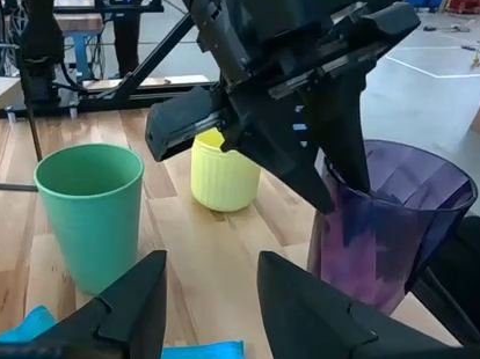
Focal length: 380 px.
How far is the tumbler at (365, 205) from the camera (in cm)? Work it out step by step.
True span ≈ 8.2 cm
Endpoints: (323, 175), (432, 254)
Span in pixels = √((432 − 323)² + (254 − 175)²) = 135 px
Distance = focal length × true span ÷ span in pixels = 380 × 8.2 ÷ 135 = 23.1 cm
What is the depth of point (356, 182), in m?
0.237
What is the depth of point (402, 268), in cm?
23.7
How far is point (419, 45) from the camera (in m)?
4.419
